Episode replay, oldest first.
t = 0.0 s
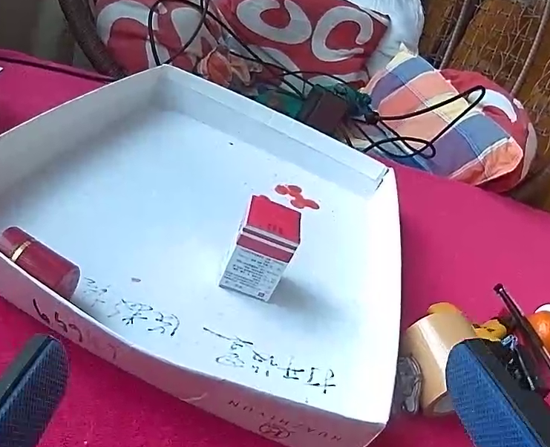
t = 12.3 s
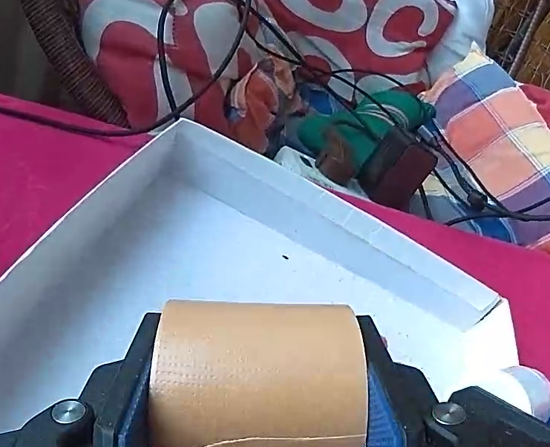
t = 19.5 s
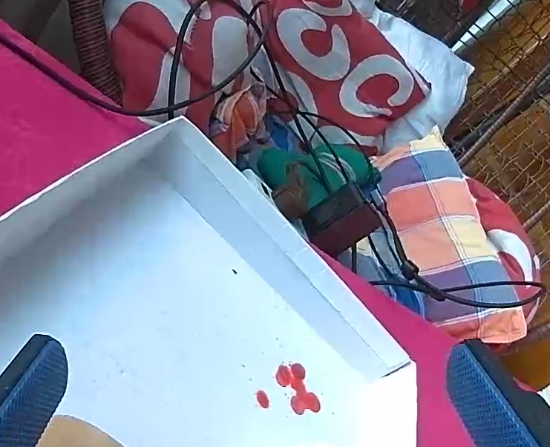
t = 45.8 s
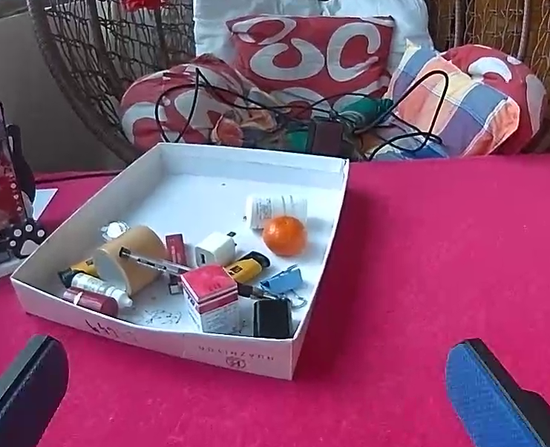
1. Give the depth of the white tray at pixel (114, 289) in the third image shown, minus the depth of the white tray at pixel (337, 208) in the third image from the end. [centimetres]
-6.5 centimetres
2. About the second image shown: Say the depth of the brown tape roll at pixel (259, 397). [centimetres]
around 9.1 centimetres
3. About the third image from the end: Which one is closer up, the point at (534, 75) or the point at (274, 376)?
the point at (274, 376)
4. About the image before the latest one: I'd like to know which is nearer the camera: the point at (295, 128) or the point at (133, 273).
the point at (133, 273)
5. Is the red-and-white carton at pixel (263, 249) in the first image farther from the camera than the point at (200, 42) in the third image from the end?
no
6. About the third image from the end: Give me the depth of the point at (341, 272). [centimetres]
around 29.3 centimetres
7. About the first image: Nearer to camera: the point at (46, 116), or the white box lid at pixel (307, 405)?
the white box lid at pixel (307, 405)
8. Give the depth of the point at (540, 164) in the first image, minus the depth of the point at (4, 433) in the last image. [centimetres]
60.3 centimetres
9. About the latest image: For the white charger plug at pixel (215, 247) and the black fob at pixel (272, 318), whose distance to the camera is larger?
the white charger plug
